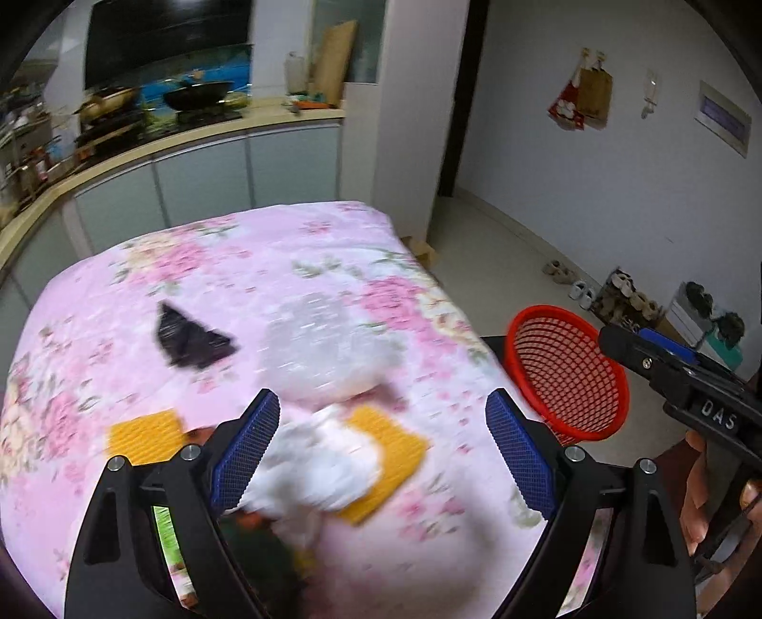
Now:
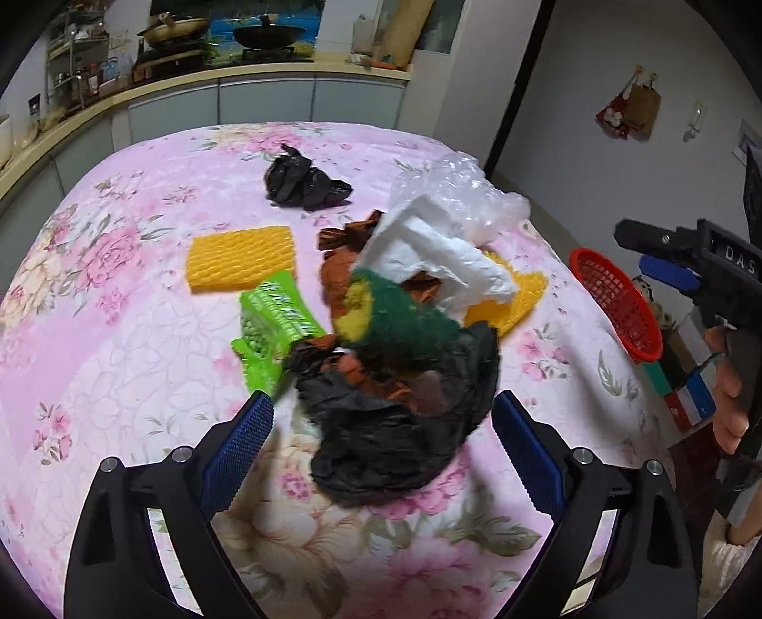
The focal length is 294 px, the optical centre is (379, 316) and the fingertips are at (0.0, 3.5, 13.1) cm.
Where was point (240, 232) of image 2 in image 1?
[139, 418]
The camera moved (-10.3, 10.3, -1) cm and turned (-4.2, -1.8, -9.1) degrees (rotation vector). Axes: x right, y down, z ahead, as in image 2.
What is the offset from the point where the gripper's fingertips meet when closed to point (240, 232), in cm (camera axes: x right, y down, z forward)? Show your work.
Match in image 1: (139, 418)
Lens distortion: too large to triangulate
Depth ≈ 19.2 cm
Right of the camera ≈ -10.2 cm
Down from the camera ≈ -6.2 cm
Offset = (right, down, depth) − fingertips = (-10.2, -6.2, 19.2) − (0.0, 3.5, 13.1) = (-10.2, -9.7, 6.1) cm
Would the fingertips close on that exact spot? no
